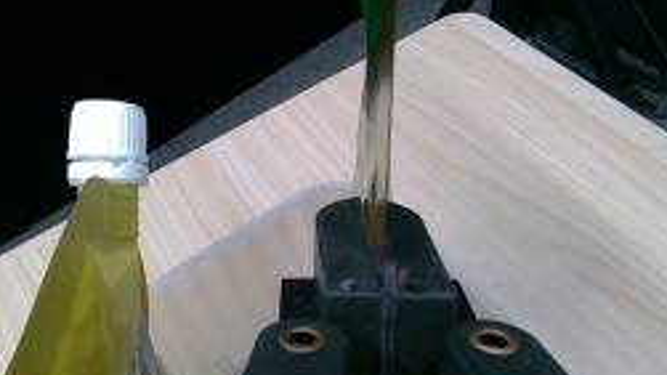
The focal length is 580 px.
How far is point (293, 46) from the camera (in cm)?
111.7
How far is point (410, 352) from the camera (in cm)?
7.9
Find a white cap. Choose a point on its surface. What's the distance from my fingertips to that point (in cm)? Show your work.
Where the fingertips would meet: at (350, 236), depth ≈ 11.2 cm
White cap: at (104, 142), depth ≈ 13.7 cm
Forward = object depth - fingertip depth = 13.7 - 11.2 = 2.5 cm
Right of the fingertips ≈ -5.6 cm
Down from the fingertips ≈ -2.1 cm
Total distance = √(forward² + right² + down²) = √(2.5² + (-5.6)² + (-2.1)²) = 6.5 cm
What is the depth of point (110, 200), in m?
0.124
